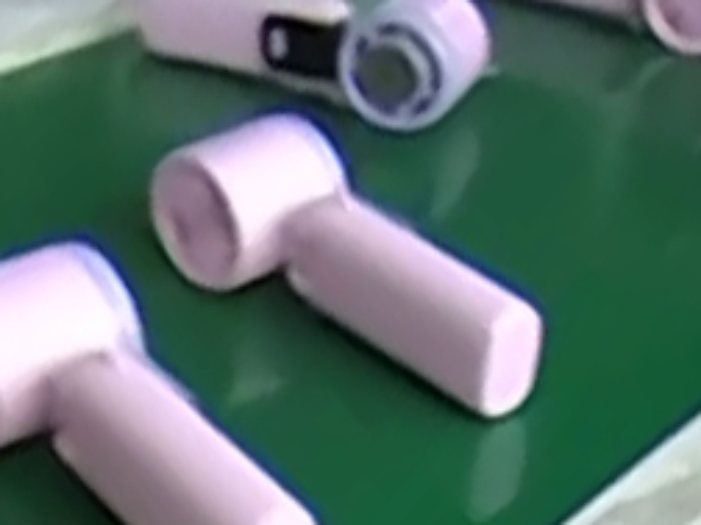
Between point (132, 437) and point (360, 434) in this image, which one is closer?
point (132, 437)

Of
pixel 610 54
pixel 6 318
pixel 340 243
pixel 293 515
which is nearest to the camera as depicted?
pixel 293 515

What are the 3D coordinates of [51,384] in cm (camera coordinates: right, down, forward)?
(-9.1, 3.8, 56.9)

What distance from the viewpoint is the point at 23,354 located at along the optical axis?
57.2 centimetres

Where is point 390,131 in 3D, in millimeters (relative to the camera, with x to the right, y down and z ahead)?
(19, -62, 866)

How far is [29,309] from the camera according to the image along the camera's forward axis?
0.578 metres

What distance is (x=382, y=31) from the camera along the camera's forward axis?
2.785 feet

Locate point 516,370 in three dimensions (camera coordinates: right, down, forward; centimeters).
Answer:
(5.6, 3.7, 61.8)

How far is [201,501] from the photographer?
0.519m

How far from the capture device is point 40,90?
81.2 centimetres

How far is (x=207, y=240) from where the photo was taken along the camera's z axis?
69.9cm

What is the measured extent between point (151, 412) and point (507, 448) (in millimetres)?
147

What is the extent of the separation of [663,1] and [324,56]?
244 millimetres

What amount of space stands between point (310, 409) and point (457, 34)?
23.3 cm

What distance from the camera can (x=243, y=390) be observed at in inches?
28.57

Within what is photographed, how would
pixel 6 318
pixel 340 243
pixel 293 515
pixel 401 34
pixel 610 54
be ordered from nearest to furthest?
pixel 293 515, pixel 6 318, pixel 340 243, pixel 401 34, pixel 610 54

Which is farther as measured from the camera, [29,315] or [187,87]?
[187,87]

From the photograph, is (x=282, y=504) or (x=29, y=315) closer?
(x=282, y=504)

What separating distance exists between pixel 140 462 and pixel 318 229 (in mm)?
158

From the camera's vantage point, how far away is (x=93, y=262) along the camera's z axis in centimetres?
59.8

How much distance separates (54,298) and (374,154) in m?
0.320

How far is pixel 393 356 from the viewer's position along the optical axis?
0.660m

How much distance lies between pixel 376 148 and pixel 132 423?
1.169 ft
